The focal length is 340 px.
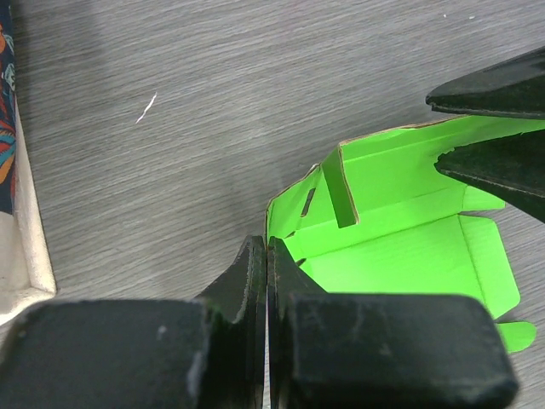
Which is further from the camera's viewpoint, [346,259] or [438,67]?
[438,67]

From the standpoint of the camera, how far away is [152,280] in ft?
0.720

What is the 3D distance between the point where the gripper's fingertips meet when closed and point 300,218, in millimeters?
51

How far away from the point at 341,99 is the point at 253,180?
0.088m

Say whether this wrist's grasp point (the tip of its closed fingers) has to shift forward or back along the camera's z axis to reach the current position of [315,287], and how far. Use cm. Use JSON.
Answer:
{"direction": "back", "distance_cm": 5.9}

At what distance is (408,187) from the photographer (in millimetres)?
192

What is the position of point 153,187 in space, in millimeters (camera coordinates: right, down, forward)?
(-81, -13, 226)

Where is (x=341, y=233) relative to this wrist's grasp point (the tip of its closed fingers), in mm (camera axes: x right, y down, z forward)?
(48, 0, 70)

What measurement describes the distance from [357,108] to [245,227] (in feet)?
0.387

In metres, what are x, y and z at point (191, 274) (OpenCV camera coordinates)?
(-0.055, 0.045, 0.222)

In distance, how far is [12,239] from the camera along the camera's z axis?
0.195 meters

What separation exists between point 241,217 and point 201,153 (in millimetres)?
52

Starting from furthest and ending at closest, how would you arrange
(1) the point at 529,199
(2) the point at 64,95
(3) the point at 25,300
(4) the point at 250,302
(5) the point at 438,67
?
(5) the point at 438,67 → (2) the point at 64,95 → (3) the point at 25,300 → (1) the point at 529,199 → (4) the point at 250,302

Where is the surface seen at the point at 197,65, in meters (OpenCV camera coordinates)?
(-0.054, -0.101, 0.237)

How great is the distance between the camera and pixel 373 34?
25.0 centimetres

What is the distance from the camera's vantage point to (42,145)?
22.3 centimetres

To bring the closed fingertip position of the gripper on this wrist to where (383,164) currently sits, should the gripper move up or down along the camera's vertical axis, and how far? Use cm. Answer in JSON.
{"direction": "up", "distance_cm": 3.7}

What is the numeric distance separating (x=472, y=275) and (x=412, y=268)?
4.3cm

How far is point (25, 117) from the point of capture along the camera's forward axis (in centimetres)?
22.4

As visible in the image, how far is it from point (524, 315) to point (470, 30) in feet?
0.712

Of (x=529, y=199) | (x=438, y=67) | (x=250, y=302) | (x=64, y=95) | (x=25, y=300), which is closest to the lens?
(x=250, y=302)

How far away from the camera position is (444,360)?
0.030 meters

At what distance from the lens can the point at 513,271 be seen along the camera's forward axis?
9.38 inches

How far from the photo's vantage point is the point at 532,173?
0.425ft

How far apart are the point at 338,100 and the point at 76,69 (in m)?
0.186

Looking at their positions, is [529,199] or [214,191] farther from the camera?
[214,191]

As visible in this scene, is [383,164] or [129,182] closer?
[383,164]
